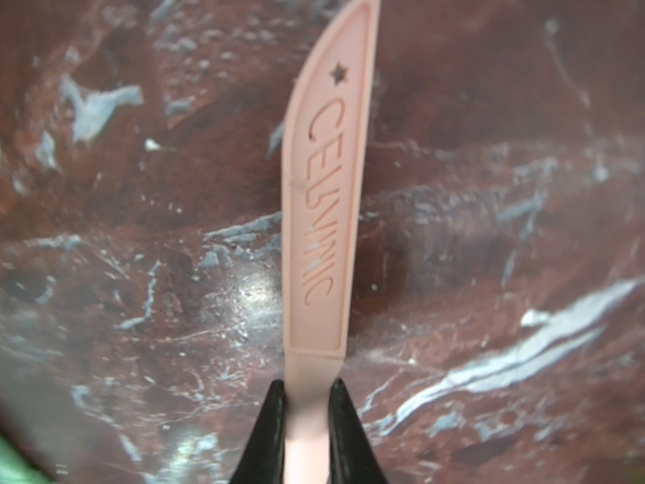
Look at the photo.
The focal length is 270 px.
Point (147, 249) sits 9 cm from the camera.
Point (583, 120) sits 7 cm from the camera.
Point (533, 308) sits 10 cm from the camera.
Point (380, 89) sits 7 cm from the camera.
